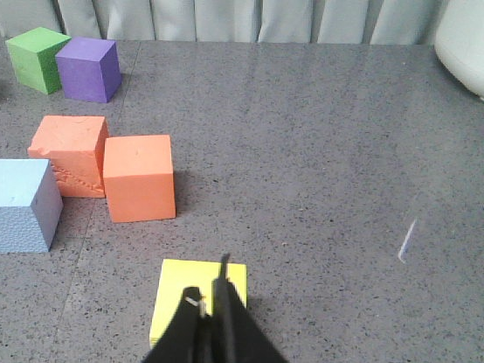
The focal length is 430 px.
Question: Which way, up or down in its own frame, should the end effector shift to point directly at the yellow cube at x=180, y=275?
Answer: Shift down.

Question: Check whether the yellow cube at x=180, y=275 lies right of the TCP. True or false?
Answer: False.

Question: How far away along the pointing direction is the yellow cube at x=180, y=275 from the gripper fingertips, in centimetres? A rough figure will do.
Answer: That'd be 16 cm.

